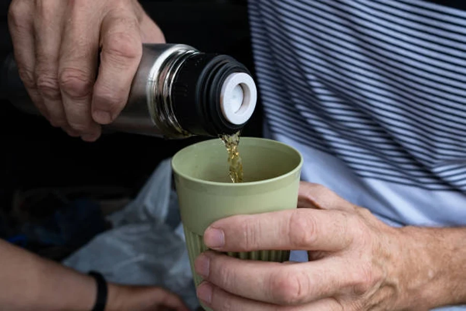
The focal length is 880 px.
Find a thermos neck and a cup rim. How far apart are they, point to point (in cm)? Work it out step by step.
Thermos neck: pixel (210, 95), depth ≈ 51.5 cm
Cup rim: pixel (245, 183), depth ≈ 50.6 cm
Gap in the image plane ≈ 5.5 cm
Depth gap = 51.5 - 50.6 = 0.9 cm
Distance = √(gap in the image plane² + depth gap²) = √(5.5² + 0.9²) = 5.6 cm
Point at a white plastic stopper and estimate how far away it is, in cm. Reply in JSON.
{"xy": [238, 98], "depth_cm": 53.6}
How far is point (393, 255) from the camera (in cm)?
58.6
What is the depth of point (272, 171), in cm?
57.2
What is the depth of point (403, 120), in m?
0.668
